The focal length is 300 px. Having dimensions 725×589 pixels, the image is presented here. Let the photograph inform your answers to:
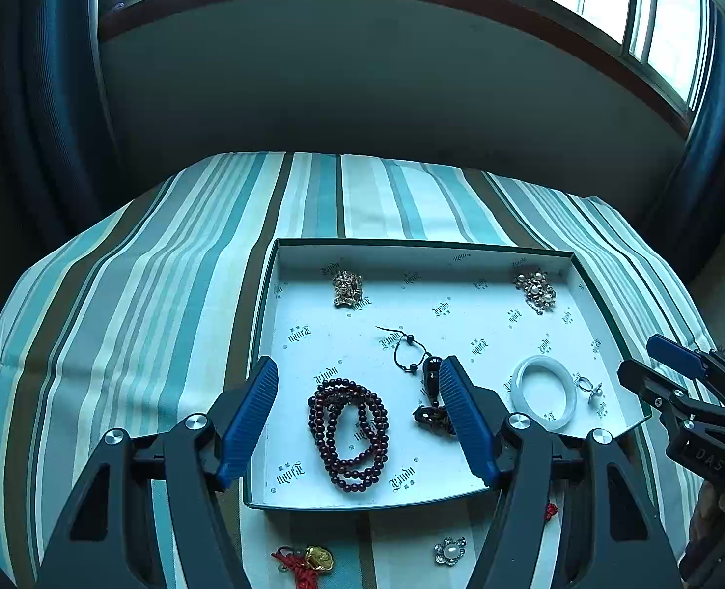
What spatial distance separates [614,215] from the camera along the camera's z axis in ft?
1.707

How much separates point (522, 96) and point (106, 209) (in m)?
1.102

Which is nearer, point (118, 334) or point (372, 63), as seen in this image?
point (118, 334)

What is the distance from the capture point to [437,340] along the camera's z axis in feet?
0.803

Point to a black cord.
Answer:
[431,370]

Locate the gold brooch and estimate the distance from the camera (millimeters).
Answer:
[347,289], 259 millimeters

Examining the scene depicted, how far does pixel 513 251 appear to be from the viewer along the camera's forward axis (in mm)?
286

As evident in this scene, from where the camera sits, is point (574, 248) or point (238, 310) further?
point (574, 248)

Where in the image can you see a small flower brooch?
(450,550)

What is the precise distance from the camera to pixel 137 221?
0.352m

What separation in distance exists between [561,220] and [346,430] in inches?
19.77

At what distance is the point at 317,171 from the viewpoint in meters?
0.442

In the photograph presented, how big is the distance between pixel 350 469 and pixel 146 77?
0.871 meters

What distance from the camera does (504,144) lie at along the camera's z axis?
0.683 m

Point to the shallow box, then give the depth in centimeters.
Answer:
(457, 249), 28.0 centimeters

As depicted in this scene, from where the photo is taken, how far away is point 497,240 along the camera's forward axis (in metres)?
0.357

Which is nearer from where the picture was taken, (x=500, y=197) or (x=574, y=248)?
(x=574, y=248)

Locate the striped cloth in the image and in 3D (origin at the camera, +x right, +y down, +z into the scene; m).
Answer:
(162, 289), at (-0.196, -0.004, 0.249)

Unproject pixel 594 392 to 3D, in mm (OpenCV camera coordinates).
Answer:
(210, 90, 203)

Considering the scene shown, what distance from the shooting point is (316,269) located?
10.93 inches

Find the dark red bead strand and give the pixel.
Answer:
[349, 434]

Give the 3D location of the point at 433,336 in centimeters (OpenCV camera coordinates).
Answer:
(6.0, 3.5, 24.8)

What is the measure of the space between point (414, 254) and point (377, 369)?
115mm
